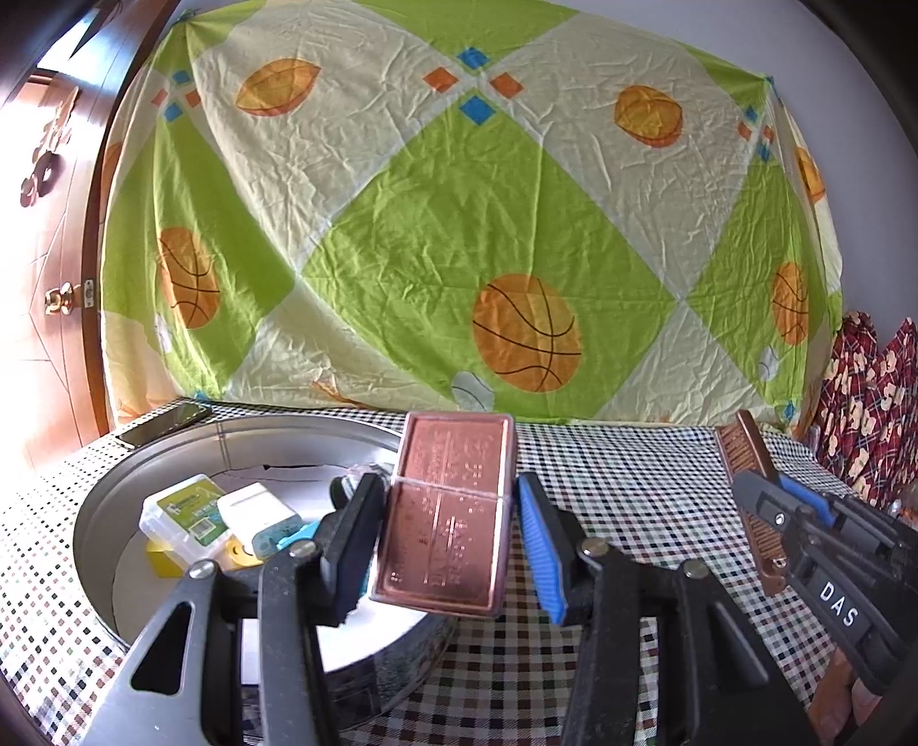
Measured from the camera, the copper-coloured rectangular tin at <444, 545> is 102 millimeters away.
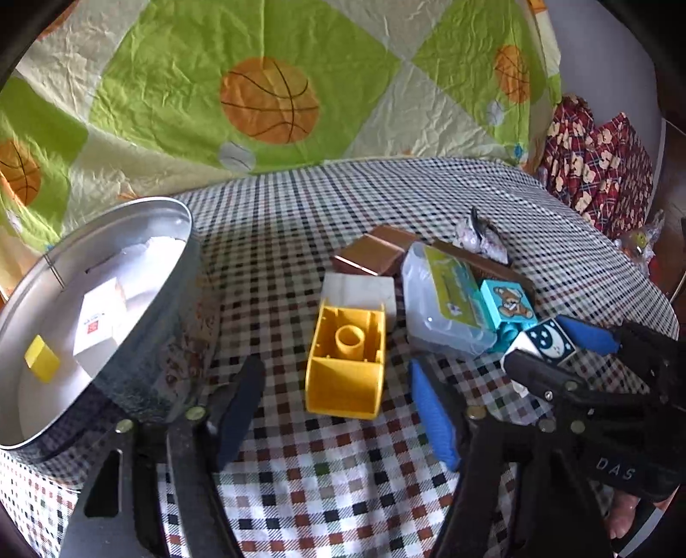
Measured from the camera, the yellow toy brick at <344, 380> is 107 millimeters away.
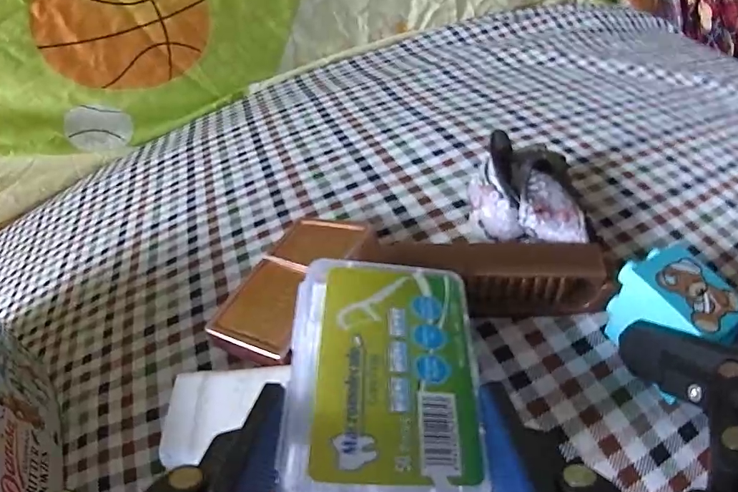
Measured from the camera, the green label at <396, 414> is 106 millimeters away.
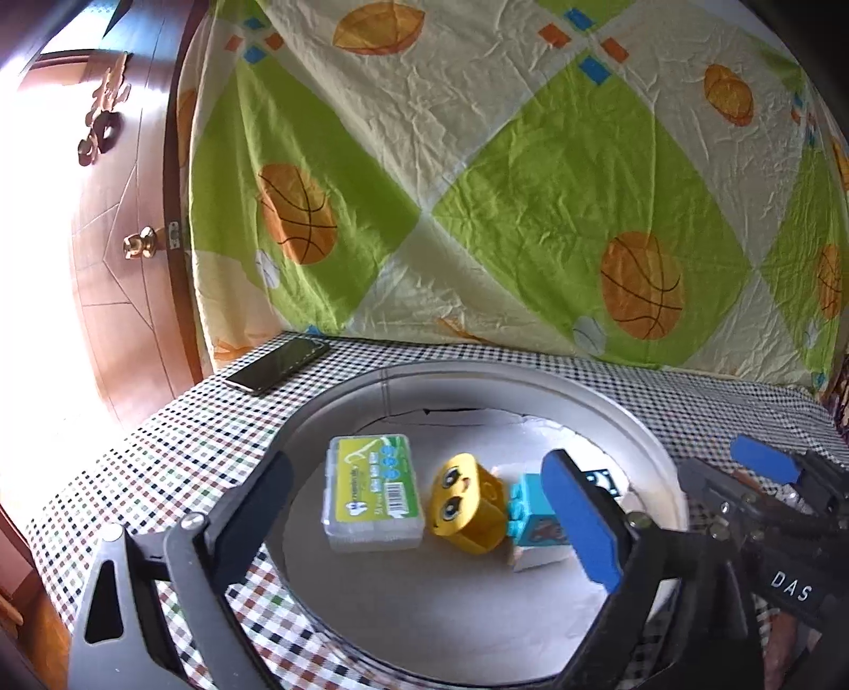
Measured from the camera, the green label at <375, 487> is 169 millimeters away.
